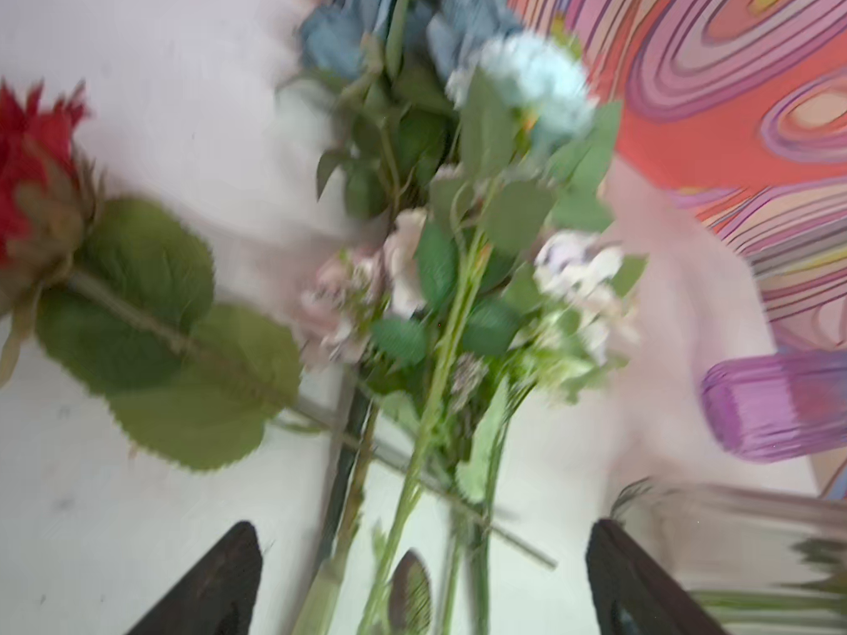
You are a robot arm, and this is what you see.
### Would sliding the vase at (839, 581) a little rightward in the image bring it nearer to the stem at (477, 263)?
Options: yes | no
no

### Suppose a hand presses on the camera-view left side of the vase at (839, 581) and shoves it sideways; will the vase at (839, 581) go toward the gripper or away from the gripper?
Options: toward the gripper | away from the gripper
away from the gripper

